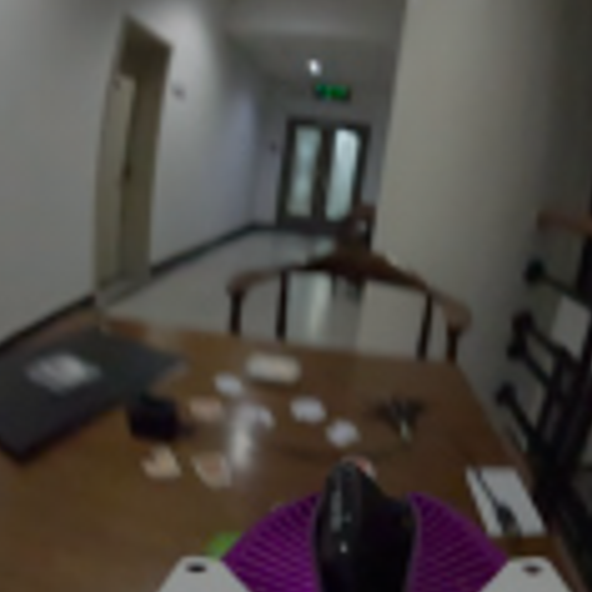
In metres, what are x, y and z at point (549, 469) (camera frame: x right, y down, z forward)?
(0.707, 0.488, 1.024)

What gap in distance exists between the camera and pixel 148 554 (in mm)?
279

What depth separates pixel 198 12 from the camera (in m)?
3.372

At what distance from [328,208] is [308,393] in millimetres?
6267

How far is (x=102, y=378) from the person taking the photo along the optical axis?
0.522m

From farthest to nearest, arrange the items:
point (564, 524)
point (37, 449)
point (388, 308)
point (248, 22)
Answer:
point (248, 22) > point (388, 308) > point (564, 524) > point (37, 449)

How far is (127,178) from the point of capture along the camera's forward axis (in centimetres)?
351.0

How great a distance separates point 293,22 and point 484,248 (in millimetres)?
3913

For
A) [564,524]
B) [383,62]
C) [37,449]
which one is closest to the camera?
[37,449]

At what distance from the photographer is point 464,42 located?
1.291 m

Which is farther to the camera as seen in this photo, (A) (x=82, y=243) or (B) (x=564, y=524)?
(A) (x=82, y=243)

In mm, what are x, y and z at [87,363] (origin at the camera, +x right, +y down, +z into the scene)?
(-293, 87, 556)

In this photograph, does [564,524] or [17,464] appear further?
[564,524]

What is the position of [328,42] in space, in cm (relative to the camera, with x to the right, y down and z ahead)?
(26.2, -287.0, 436.3)

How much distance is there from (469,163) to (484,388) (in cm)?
82.1

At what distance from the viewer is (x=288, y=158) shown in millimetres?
6529

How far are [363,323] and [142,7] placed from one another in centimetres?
274.2

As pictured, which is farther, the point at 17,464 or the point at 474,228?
the point at 474,228

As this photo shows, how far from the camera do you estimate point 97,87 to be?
2415 millimetres

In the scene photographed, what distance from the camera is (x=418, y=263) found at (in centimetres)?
156.5

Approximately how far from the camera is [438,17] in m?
1.342

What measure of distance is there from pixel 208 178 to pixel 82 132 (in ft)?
8.204

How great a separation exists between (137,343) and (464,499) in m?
0.510
